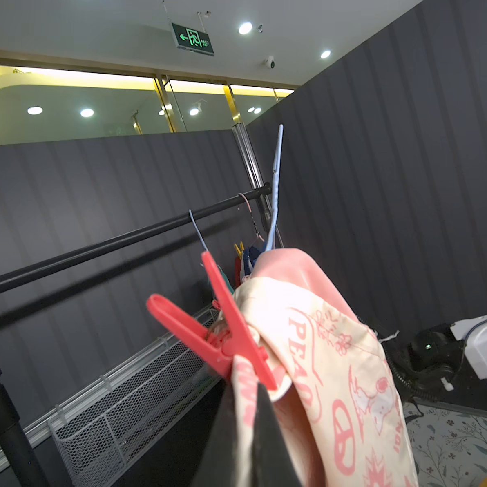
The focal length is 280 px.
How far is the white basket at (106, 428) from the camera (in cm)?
54.6
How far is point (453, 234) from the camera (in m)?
0.677
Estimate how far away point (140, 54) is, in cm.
218.7
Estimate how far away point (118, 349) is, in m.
0.605
